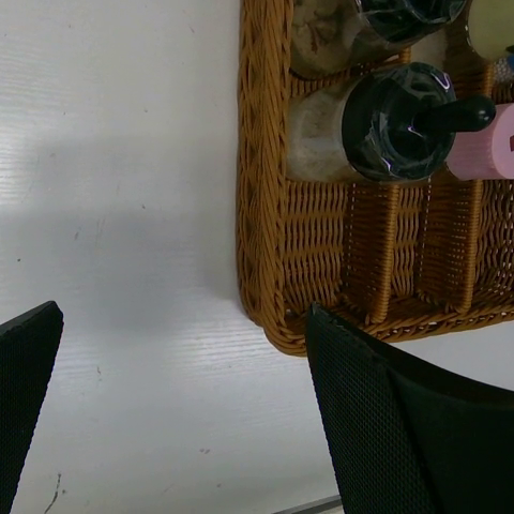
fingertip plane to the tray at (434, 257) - 0.16 meters.
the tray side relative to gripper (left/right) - Right.
